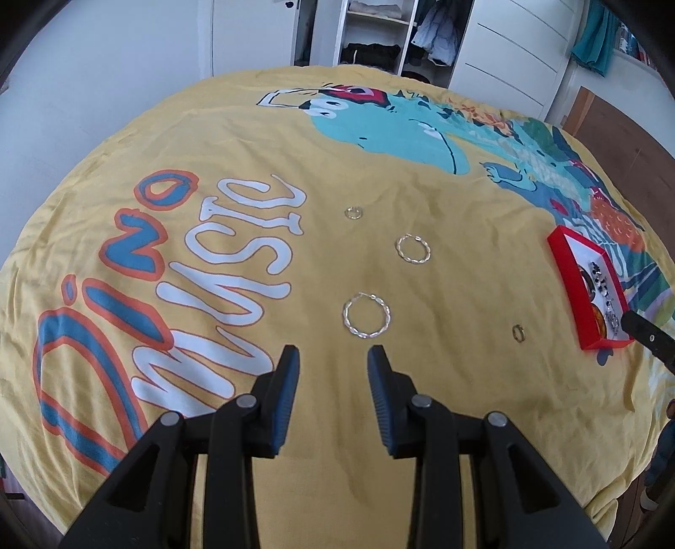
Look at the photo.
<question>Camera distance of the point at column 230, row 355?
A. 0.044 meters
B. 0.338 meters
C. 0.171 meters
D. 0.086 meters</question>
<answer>C. 0.171 meters</answer>
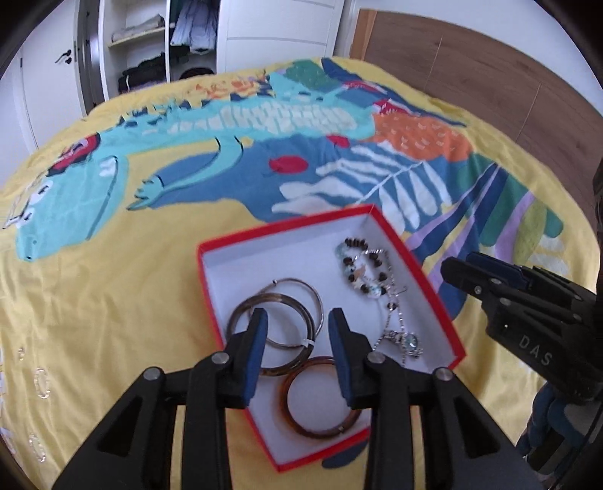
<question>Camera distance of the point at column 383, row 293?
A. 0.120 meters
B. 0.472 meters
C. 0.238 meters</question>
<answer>C. 0.238 meters</answer>
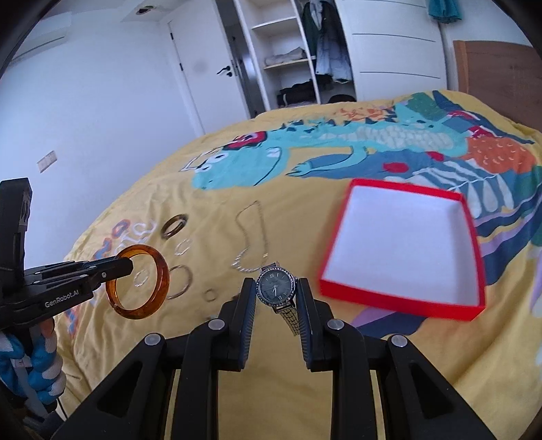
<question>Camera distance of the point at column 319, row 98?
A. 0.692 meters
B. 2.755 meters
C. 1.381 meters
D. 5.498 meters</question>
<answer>C. 1.381 meters</answer>
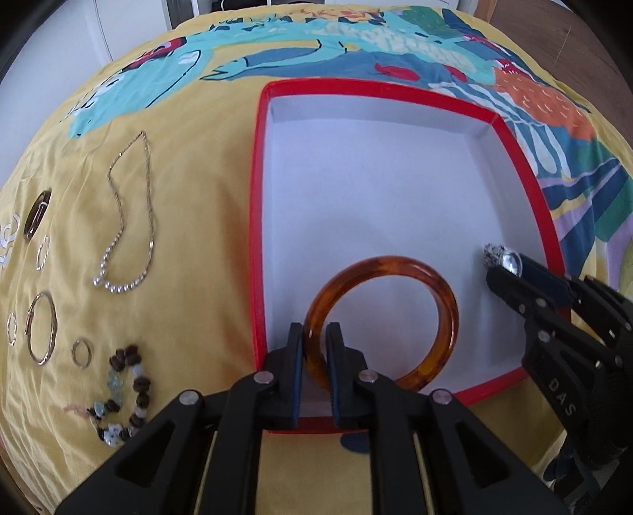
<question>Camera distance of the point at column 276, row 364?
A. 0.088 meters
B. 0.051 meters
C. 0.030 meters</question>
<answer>A. 0.088 meters</answer>
